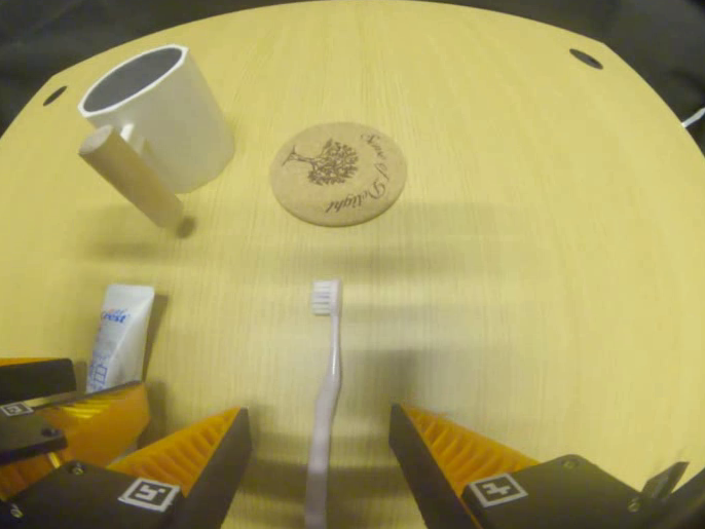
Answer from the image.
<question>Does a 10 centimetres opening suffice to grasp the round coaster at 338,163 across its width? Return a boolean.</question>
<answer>True</answer>
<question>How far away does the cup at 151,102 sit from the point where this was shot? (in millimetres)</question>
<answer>122</answer>
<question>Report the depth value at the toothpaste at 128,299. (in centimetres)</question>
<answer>15.2</answer>
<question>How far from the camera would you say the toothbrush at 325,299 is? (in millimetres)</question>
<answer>160</answer>
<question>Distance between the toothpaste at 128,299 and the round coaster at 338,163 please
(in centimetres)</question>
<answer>14.6</answer>
